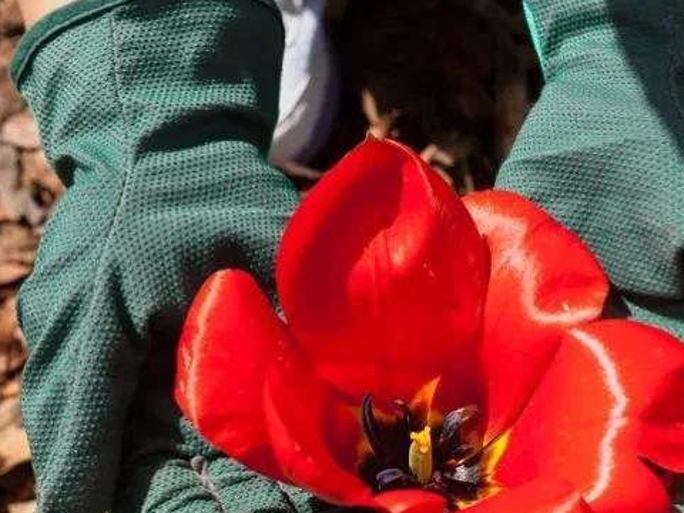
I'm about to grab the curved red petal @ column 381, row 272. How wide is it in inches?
Somewhere near 2.2 inches.
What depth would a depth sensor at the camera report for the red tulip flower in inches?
About 23.6 inches.
